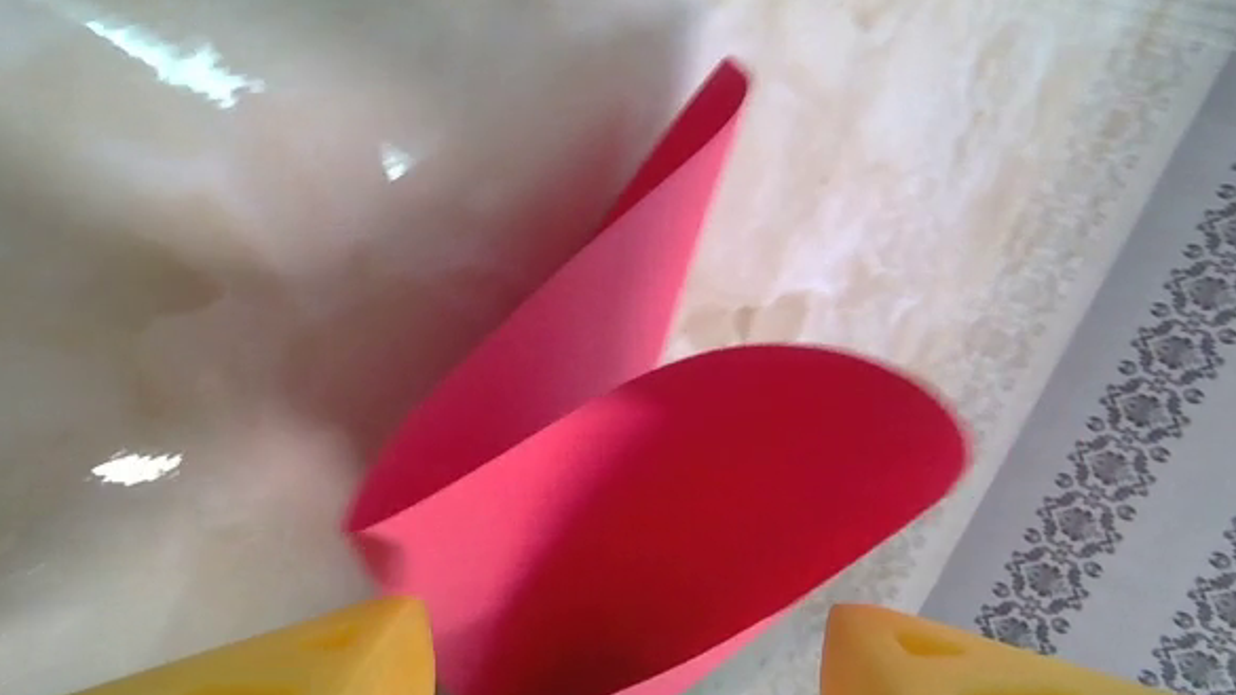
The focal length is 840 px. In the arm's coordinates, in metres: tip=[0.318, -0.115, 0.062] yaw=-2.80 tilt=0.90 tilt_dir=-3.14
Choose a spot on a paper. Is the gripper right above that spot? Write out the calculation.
Paper: at (778, 476)
Where the gripper would land: (363, 431)
Error right in the image: about 0.034 m
Error up in the image: about -0.004 m
Image right, in the arm's axes = (cos(yaw), sin(yaw)) = (cos(-2.80), sin(-2.80)) = (-0.942, -0.335)
Image up, in the arm's axes = (-sin(yaw), cos(yaw)) = (0.335, -0.942)
Move = error right * image right + error up * image up = 0.034 * (-0.942, -0.335) + (-0.004) * (0.335, -0.942) = (-0.033, -0.008) m
Goal = tip + move = (0.318, -0.115) + (-0.033, -0.008) = (0.285, -0.123) m
Length of the move = sqrt((-0.033)^2 + (-0.008)^2) = 0.034 m
Lined up (within 0.02 m)? 0.034 >= 0.02, so no
